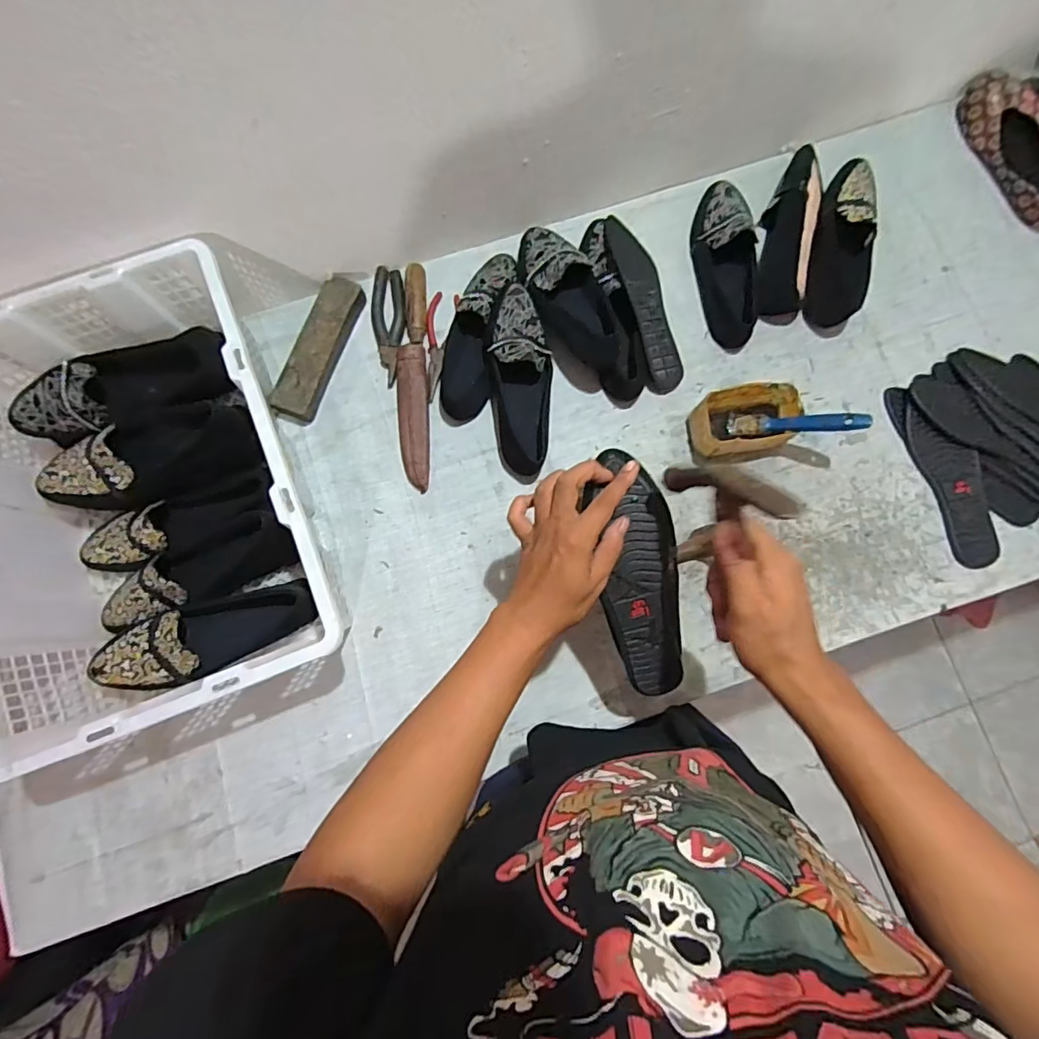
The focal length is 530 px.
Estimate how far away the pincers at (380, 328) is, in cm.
72.6
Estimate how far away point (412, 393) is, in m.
0.700
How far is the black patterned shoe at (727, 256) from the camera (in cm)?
72.5
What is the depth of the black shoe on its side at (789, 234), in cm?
73.6
